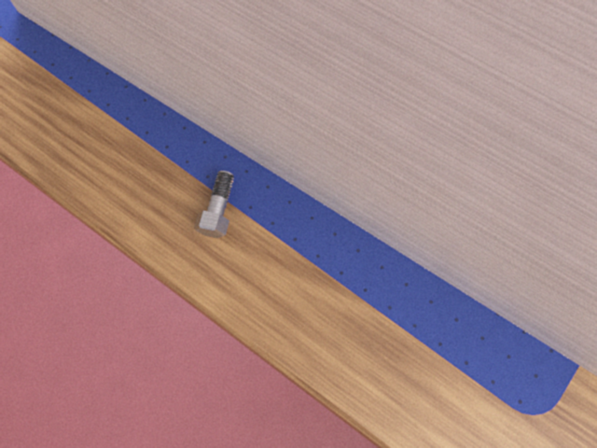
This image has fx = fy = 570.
<question>How far apart, point to point, are the bolt @ (215, 208) and point (382, 182), in millimetres? A rough figure will do.</question>
<answer>80</answer>
<question>How far apart, point to point, are point (451, 231) and point (281, 170), in millimetres? A rough figure will do.</question>
<answer>86</answer>
<question>How far apart, point to point, are point (330, 356) and point (537, 408), in millimetres? A rough figure will do.</question>
<answer>85</answer>
<question>How far apart, point to point, are point (499, 48) and point (165, 67), in millimetres? A rough figure will do.</question>
<answer>157</answer>
<question>From where this photo was taken, how far away is the bolt @ (215, 208), in millimetres? A rough figure will do.</question>
<answer>249</answer>
<question>Point (165, 67) is how far from the camera, in millimetres? A rough figure will do.</question>
<answer>238</answer>
